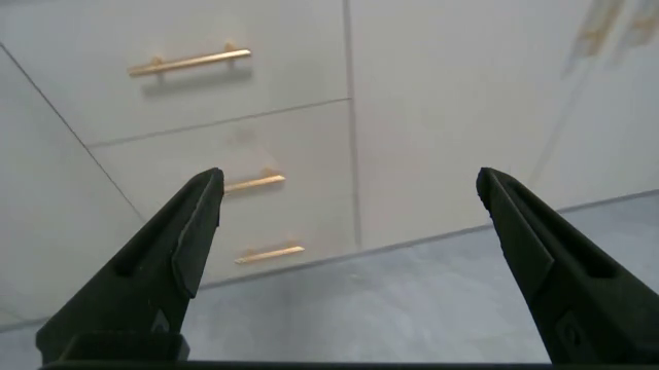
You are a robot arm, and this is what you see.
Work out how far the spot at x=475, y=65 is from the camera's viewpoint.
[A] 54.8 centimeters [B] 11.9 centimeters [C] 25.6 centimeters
A
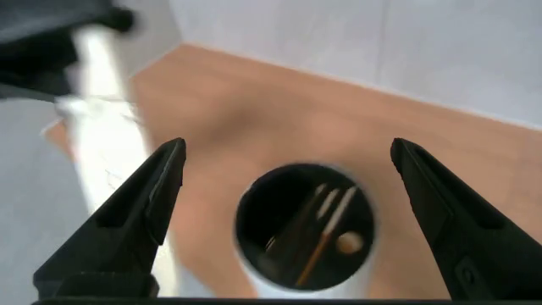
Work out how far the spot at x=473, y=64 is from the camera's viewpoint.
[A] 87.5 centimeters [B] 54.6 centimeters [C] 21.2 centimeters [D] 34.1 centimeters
B
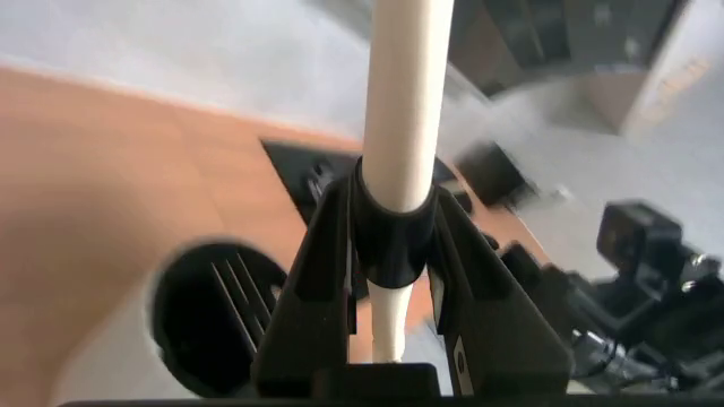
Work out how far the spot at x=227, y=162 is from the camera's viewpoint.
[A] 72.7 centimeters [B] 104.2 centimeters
A
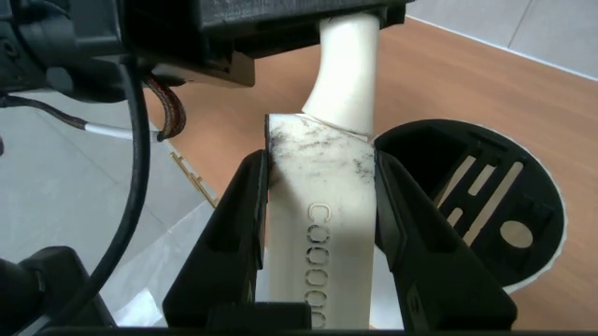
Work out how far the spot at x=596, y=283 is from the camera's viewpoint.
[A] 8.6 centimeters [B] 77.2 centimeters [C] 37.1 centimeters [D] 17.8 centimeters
C
